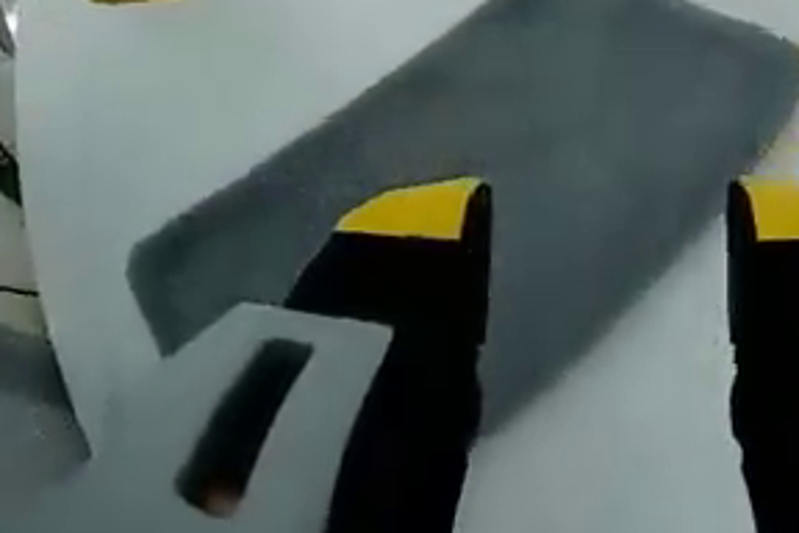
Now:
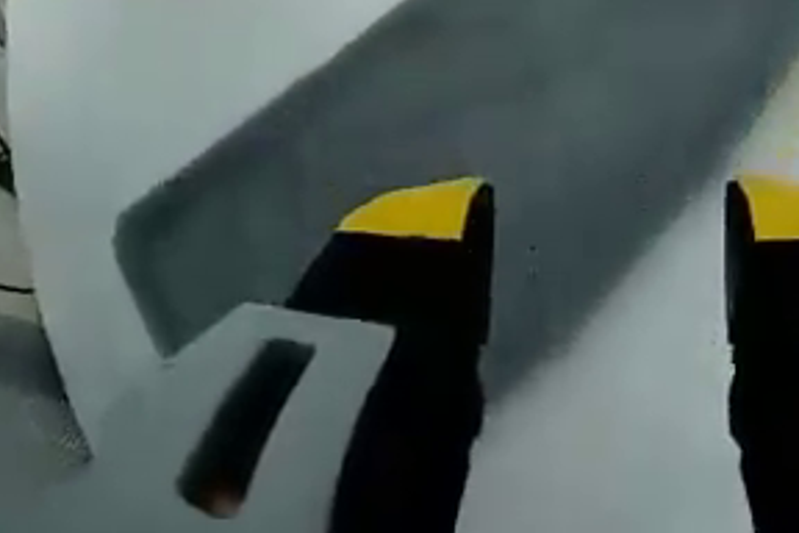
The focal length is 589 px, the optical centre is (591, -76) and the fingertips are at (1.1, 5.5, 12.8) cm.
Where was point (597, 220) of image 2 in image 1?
[592, 275]
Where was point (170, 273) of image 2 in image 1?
[185, 306]
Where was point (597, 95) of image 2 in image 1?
[596, 158]
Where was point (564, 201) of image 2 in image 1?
[561, 255]
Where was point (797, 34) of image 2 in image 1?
[785, 106]
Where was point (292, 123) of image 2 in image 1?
[304, 171]
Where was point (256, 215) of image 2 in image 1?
[268, 258]
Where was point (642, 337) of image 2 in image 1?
[632, 385]
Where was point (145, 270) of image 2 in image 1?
[160, 303]
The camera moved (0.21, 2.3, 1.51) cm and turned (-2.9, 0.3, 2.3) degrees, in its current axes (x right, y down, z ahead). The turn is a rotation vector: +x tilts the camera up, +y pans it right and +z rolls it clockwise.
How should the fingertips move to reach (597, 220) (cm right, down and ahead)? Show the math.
Match in image 1: (592, 275)
Lens distortion: too large to triangulate
Depth by eye ~ 22.2 cm
Right of the camera ~ 0.3 cm
Down from the camera ~ 12.3 cm
From the fingertips = (right, down, depth) - fingertips = (0.3, 12.3, 22.2) - (1.1, 5.5, 12.8) = (-0.8, 6.8, 9.4) cm
Would closing now pinch that exact spot? no
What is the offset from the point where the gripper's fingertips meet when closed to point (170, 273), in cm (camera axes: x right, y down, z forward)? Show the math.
Match in image 1: (185, 306)
Lens distortion: significant, but it mostly cancels in the depth
With the camera's turn undone = (185, 306) rotated by (2.9, -0.3, -2.3) degrees = (208, 282)
Disparity in x = 208 - 170 = 38 px
Pixels from centre = 208 - 591 = -383 px
Depth = (focal length * move right - pixels from centre * move ahead) / disparity = (589 * 0.21 - (-383) * 1.51) / 38 = (123.69 - (-578.33)) / 38 = 702.02 / 38 = 18.5 cm
Right of the camera ~ -19.8 cm
Down from the camera ~ 16.4 cm
From the fingertips = (right, down, depth) - fingertips = (-19.8, 16.4, 18.5) - (1.1, 5.5, 12.8) = (-20.9, 10.9, 5.7) cm
Would closing now pinch that exact spot? no
